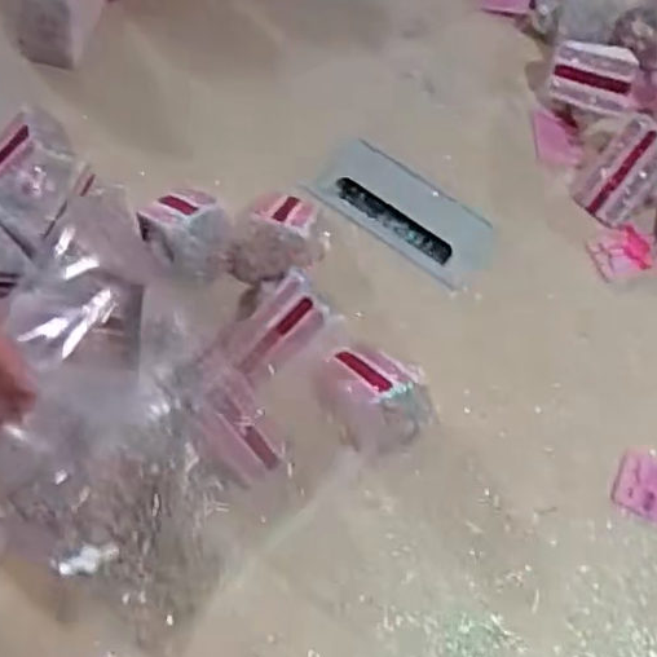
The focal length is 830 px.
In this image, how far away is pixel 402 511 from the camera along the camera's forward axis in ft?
2.028

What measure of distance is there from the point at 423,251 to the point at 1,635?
0.445 meters

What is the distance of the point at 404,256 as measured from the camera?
71.5cm

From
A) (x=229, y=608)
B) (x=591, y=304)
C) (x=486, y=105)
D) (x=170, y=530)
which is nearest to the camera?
(x=170, y=530)

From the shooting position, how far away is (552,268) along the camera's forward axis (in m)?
0.703

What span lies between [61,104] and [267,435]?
0.381 m

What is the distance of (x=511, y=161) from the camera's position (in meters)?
0.759

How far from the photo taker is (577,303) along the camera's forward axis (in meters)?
0.690

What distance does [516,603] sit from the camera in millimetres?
599

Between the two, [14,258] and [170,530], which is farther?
[14,258]

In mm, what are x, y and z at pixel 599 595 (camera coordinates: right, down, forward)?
(197, 194, 602)

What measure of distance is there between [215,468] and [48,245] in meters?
0.216

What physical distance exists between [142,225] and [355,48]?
313mm

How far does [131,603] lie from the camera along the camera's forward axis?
1.369 ft

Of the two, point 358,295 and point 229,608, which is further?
point 358,295

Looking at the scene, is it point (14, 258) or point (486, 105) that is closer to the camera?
point (14, 258)

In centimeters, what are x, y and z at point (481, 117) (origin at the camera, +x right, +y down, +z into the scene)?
(14.2, -19.7, 77.9)

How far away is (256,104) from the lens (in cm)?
81.4

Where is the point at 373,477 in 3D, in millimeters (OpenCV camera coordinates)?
(34, 113, 623)

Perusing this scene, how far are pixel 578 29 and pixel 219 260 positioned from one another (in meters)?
0.412

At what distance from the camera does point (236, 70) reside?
81.8 centimetres

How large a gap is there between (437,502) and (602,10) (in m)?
0.479

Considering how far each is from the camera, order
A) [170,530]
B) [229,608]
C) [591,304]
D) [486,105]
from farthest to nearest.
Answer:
1. [486,105]
2. [591,304]
3. [229,608]
4. [170,530]
